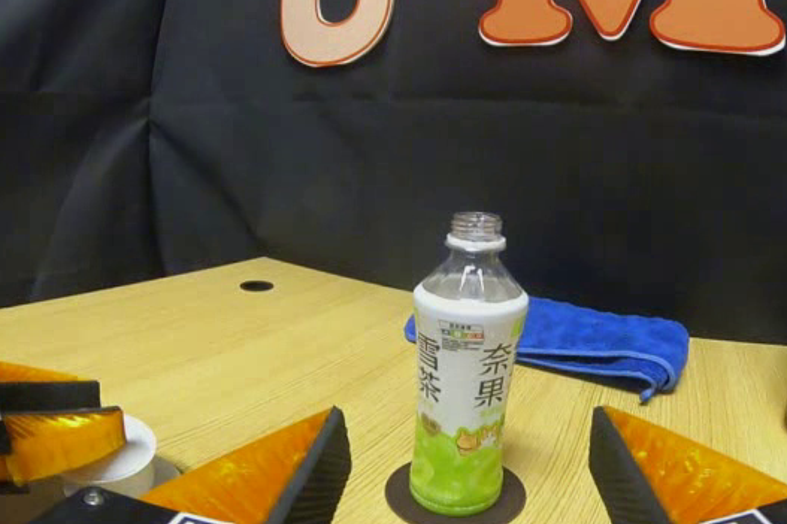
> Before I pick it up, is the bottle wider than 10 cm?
No
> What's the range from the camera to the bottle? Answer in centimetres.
20.9 cm
